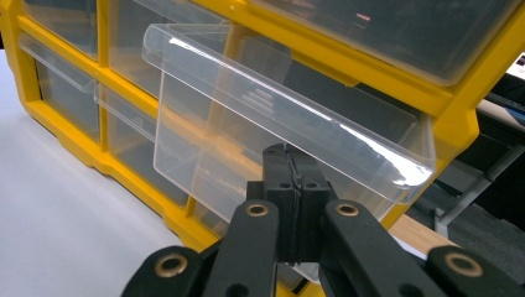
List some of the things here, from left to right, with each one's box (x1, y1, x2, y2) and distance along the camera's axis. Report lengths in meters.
yellow storage cabinet: [0, 0, 525, 250], 0.114 m
clear plastic drawer: [19, 35, 100, 142], 0.282 m
clear plastic drawer: [95, 85, 188, 207], 0.248 m
clear plastic drawer: [109, 0, 227, 98], 0.201 m
clear plastic drawer: [251, 0, 521, 85], 0.113 m

